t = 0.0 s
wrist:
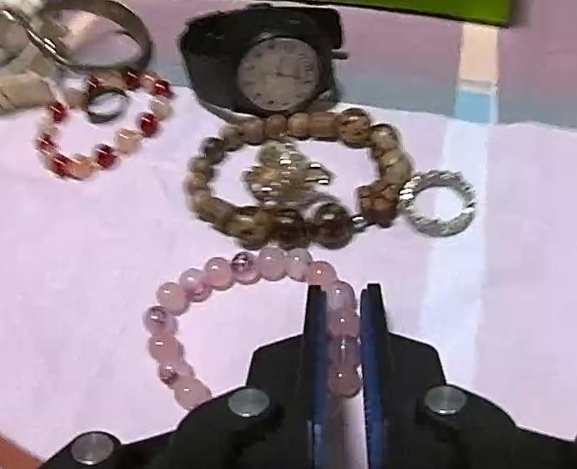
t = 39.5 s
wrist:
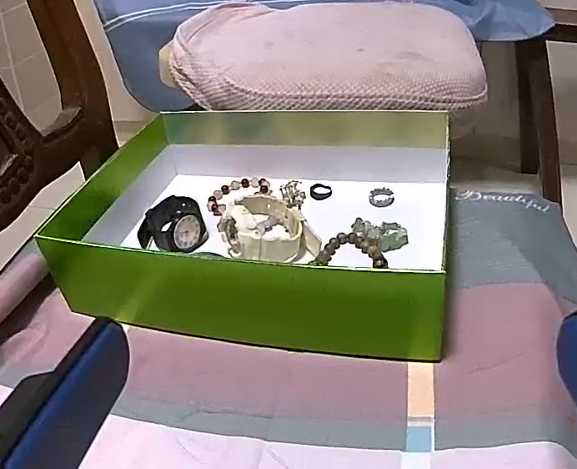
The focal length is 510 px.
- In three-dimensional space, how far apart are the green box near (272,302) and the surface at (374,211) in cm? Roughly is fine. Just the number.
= 17
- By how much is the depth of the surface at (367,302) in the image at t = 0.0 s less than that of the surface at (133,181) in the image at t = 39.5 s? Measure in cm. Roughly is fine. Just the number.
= 34
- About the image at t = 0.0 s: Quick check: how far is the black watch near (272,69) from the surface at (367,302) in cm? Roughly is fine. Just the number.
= 9
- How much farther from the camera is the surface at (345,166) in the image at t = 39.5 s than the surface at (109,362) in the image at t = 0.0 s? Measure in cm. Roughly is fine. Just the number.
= 33
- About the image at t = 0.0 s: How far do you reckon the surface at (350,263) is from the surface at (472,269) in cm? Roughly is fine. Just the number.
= 3
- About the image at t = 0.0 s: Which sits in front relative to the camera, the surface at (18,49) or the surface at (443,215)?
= surface at (443,215)
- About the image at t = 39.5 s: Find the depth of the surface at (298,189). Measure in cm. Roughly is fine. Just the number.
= 47
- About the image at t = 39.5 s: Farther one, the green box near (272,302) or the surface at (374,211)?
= surface at (374,211)
